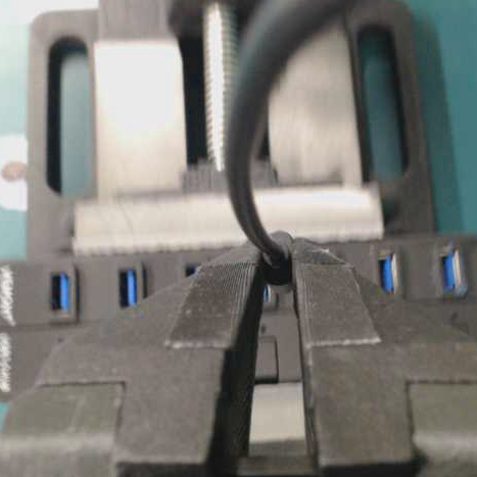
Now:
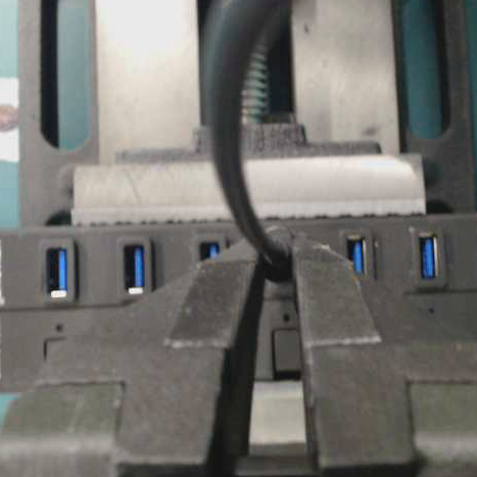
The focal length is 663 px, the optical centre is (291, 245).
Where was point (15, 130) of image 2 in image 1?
[23, 181]
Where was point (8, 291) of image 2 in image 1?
[16, 311]
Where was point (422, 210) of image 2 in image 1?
[379, 236]
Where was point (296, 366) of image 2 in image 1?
[274, 372]
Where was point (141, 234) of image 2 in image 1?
[134, 260]
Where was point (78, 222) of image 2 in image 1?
[79, 252]
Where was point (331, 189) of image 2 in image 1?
[300, 218]
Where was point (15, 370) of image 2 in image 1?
[21, 379]
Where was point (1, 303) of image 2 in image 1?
[10, 322]
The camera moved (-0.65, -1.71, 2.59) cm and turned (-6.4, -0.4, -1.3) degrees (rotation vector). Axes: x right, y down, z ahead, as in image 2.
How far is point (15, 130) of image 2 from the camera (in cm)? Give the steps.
Match in image 1: (23, 181)
Lens distortion: small
Corrected for the turn = (23, 181) rotated by (6.4, 0.4, 1.3) degrees = (26, 99)
Disparity in y = 99 - 130 = -31 px
Pixels from centre = 99 - 245 = -146 px
Depth = (focal length × move down - pixels from centre × move ahead) / disparity = (663 × (-1.71) - (-146) × 2.59) / (-31) = (-1133.73 - (-378.14)) / (-31) = -755.59 / (-31) = 24.4 cm
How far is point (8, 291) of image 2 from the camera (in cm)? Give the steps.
Match in image 1: (16, 311)
Lens distortion: small
Corrected for the turn = (16, 311) rotated by (6.4, 0.4, 1.3) degrees = (22, 230)
Disparity in y = 230 - 291 = -61 px
Pixels from centre = 230 - 245 = -15 px
Depth = (focal length × move down - pixels from centre × move ahead) / disparity = (663 × (-1.71) - (-15) × 2.59) / (-61) = (-1133.73 - (-38.85)) / (-61) = -1094.88 / (-61) = 17.9 cm
